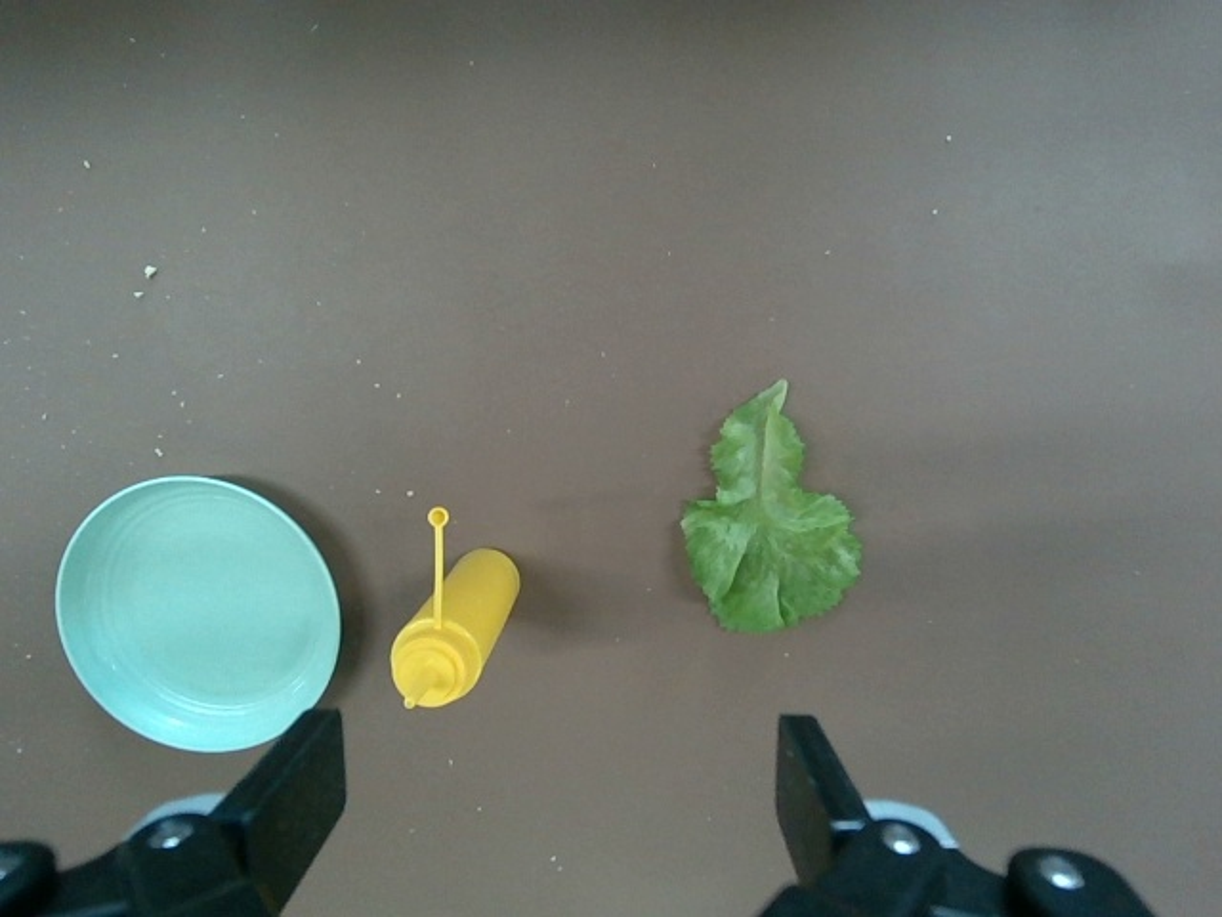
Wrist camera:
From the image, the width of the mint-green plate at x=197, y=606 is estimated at 195 millimeters.
